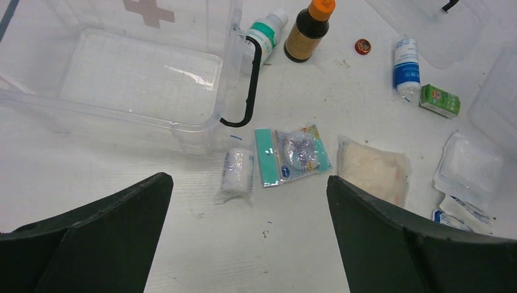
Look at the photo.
required lateral move for the brown bottle - Right.
the faint red cross fingertip range - 266mm.
